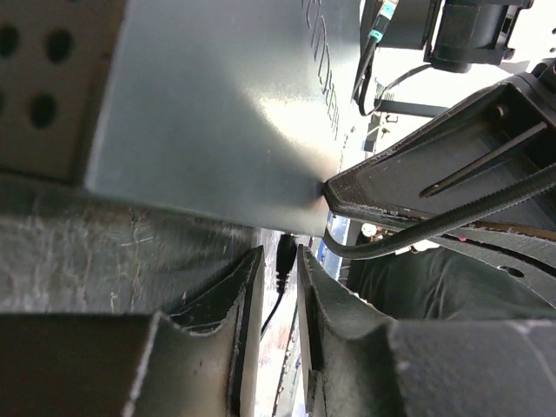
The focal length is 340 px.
[request] From this vantage point, how far off is the surface at column 313, row 361?
[a] 1.8 inches
[b] 6.3 inches
[c] 1.0 inches
[d] 3.4 inches
[reply] [d] 3.4 inches
[request] From this vantage point, how far off is the surface at column 198, row 318?
[a] 2.9 inches
[b] 13.2 inches
[c] 6.2 inches
[d] 1.3 inches
[reply] [a] 2.9 inches
[request] From this vantage point, how far off is the surface at column 148, row 276?
[a] 1.1 inches
[b] 3.0 inches
[c] 1.8 inches
[reply] [b] 3.0 inches
[request] From this vantage point, how far off is the surface at column 337, row 404?
[a] 2.5 inches
[b] 1.6 inches
[reply] [a] 2.5 inches
